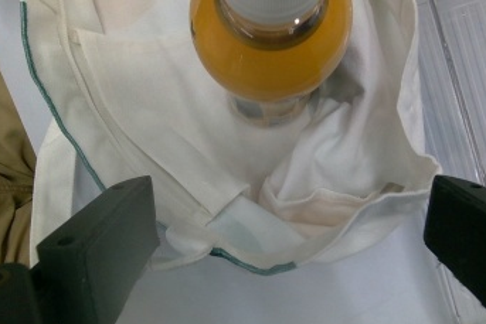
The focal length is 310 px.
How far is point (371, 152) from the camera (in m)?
0.183
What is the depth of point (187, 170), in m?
0.178
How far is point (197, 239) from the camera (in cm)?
14.0
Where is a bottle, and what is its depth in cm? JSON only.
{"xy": [271, 43], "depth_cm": 11.1}
